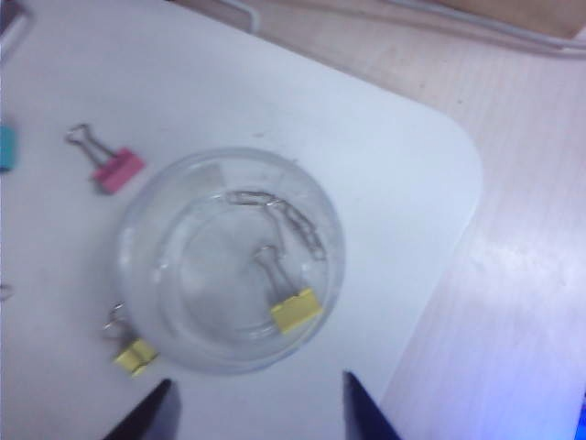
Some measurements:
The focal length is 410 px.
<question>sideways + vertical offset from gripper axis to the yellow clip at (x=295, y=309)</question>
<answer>The alignment correction needed for the yellow clip at (x=295, y=309) in the end effector's frame is 0.5 centimeters to the right and 7.5 centimeters down.</answer>
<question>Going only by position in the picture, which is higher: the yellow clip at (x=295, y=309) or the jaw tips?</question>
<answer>The yellow clip at (x=295, y=309) is higher in the picture.</answer>
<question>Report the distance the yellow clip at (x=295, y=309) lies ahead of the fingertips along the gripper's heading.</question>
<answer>In the pointing direction, the distance still to close between the jaws and the yellow clip at (x=295, y=309) is 11.3 centimeters.</answer>
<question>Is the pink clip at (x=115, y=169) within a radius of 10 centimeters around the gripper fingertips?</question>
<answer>Nope.</answer>
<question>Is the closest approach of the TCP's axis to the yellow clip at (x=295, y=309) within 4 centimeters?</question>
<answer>Nope.</answer>
